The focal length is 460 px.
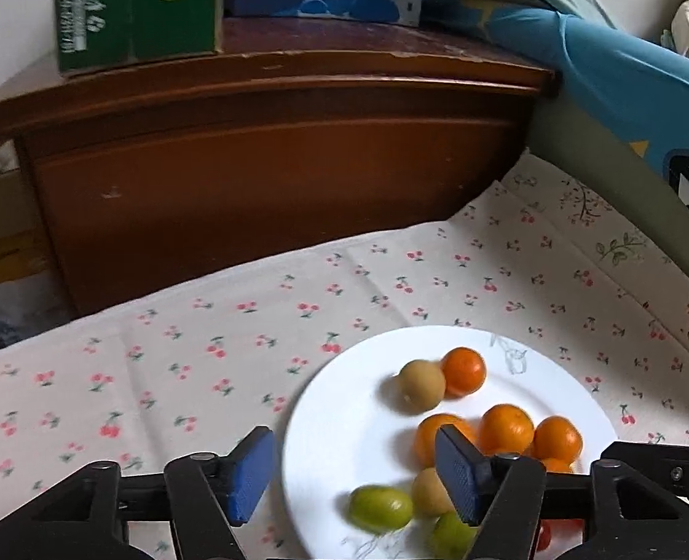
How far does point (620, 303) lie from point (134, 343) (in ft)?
1.226

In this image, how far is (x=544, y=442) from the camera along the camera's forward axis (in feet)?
0.743

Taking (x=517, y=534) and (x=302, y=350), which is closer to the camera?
(x=517, y=534)

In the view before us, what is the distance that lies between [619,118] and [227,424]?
37.9cm

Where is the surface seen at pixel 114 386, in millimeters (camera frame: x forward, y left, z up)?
(261, 147, -65)

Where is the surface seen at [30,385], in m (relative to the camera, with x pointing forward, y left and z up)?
(0.251, 0.213, -0.065)

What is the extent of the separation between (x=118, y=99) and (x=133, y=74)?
0.78 inches

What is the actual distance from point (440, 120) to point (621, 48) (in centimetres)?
17.9

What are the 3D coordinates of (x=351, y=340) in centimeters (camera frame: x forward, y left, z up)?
(31.1, -0.5, -4.1)

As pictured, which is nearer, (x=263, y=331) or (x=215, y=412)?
(x=215, y=412)

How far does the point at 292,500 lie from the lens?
205 millimetres

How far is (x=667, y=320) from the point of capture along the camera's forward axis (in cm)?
29.6

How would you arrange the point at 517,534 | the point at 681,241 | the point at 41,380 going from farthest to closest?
the point at 681,241 > the point at 41,380 > the point at 517,534

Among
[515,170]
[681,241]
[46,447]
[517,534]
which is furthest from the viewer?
[515,170]

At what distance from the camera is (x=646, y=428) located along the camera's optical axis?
263 millimetres

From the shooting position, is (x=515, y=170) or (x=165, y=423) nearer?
(x=165, y=423)

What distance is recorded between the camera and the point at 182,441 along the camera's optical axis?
23.8 cm

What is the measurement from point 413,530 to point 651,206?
11.82 inches

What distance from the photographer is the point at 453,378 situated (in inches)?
10.49

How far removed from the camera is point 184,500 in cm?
7.9

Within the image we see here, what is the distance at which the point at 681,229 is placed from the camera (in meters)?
0.280

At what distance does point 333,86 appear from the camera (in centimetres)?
32.0

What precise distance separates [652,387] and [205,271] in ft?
1.278
